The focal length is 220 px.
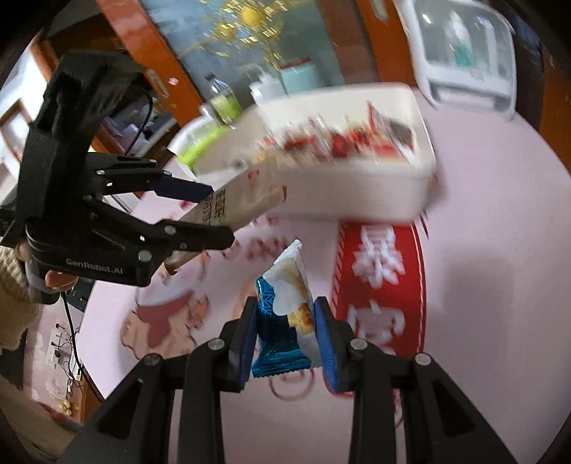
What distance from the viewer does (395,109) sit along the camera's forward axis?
0.962ft

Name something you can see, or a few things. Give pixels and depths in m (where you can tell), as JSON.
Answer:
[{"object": "clear lidded container", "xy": [464, 54]}, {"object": "red patterned panel", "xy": [378, 293], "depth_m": 0.197}, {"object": "pink tablecloth", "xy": [482, 250]}, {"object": "white box", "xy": [357, 189], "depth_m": 0.201}]

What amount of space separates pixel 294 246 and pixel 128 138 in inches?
64.64

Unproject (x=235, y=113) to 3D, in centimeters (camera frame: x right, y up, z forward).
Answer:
(-16.0, 41.6, 58.1)

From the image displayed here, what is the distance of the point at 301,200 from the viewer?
0.25 m

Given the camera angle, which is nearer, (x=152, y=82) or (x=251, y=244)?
(x=251, y=244)

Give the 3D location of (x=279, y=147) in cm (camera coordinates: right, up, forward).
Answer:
(-1.0, 14.0, 28.9)

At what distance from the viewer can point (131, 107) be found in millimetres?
1312

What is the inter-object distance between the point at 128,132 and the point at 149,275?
164.9 centimetres

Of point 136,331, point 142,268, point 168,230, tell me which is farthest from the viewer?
point 136,331

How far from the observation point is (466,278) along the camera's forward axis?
0.16 m

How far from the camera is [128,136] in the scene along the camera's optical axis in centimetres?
108.8

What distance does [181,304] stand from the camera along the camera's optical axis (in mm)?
280

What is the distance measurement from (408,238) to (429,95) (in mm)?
389

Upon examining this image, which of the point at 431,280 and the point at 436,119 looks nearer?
the point at 431,280

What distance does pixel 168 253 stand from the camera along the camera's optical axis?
0.392 ft

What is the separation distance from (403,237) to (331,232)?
0.285ft

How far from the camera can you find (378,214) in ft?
0.73
